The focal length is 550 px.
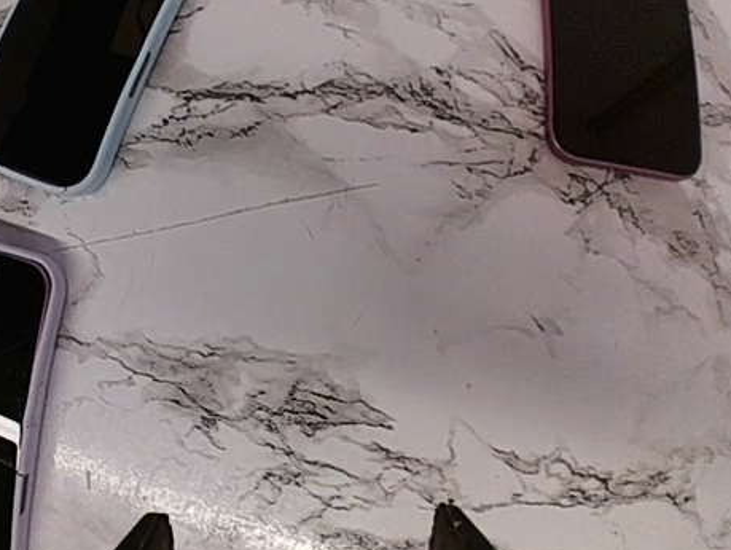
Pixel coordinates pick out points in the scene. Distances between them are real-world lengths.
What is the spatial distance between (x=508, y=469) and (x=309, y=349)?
8.8cm

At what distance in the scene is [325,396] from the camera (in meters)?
0.194

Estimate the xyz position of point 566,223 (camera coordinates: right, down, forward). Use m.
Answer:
(0.077, -0.019, 0.201)

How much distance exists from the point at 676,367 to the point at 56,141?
0.261 metres

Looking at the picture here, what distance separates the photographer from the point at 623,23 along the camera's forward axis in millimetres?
197

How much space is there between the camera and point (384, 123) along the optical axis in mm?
199

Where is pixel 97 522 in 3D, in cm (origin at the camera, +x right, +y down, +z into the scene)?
(-10.5, 10.1, 18.8)

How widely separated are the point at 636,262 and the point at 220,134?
0.553 ft

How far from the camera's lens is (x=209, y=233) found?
194mm

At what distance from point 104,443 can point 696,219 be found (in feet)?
0.841

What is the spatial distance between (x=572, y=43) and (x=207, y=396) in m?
0.195

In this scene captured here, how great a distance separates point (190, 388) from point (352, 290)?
0.228 feet

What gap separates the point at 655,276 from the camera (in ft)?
0.661

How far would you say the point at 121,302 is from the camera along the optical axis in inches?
7.55

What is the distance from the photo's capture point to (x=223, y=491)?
0.191 m

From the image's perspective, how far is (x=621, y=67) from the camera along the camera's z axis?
0.196 m

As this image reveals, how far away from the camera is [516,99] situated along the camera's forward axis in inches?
7.94

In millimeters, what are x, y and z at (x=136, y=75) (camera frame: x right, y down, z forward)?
(-84, -75, 184)
